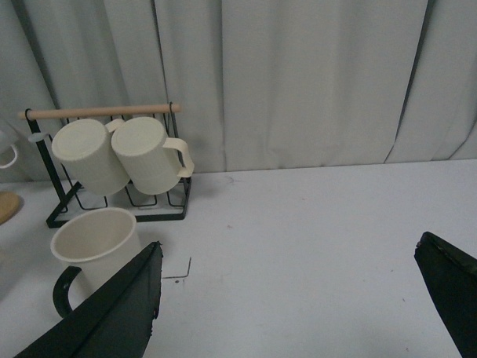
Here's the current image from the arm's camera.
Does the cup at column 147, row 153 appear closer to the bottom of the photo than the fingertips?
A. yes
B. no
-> B. no
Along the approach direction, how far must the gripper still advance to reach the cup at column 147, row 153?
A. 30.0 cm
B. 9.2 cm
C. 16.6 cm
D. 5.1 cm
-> A. 30.0 cm
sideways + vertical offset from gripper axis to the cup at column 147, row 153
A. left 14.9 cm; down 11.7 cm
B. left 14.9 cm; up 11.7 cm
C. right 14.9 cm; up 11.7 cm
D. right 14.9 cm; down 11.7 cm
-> A. left 14.9 cm; down 11.7 cm
